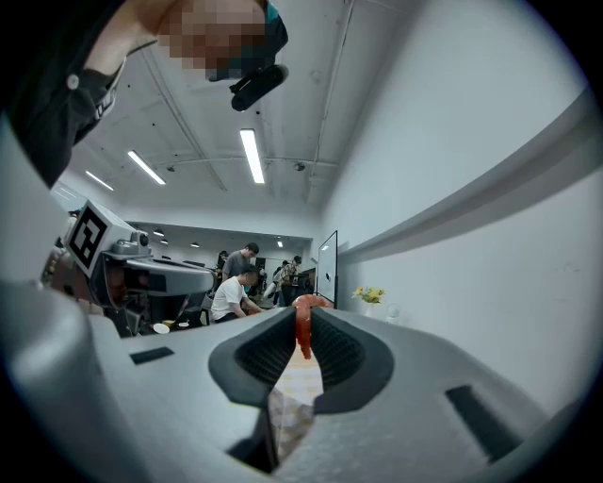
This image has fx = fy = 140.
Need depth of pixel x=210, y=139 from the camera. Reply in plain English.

Seen from the camera, pixel x=210, y=139 lies at a depth of 2.21 m.

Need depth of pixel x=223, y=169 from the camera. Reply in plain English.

Seen from the camera, pixel x=223, y=169 lies at a depth of 3.12 m.

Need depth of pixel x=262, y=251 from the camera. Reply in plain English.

Seen from the camera, pixel x=262, y=251 lies at a depth of 5.66 m.

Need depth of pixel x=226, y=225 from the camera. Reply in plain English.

Seen from the camera, pixel x=226, y=225 lies at a depth of 3.78 m.

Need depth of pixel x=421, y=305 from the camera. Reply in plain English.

Seen from the camera, pixel x=421, y=305 lies at a depth of 0.71 m.

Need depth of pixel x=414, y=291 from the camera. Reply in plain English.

Seen from the camera, pixel x=414, y=291 lies at a depth of 0.80 m.

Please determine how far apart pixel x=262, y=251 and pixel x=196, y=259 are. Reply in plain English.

Measured point to point, pixel x=262, y=251 and pixel x=196, y=259 are 3.01 m apart.

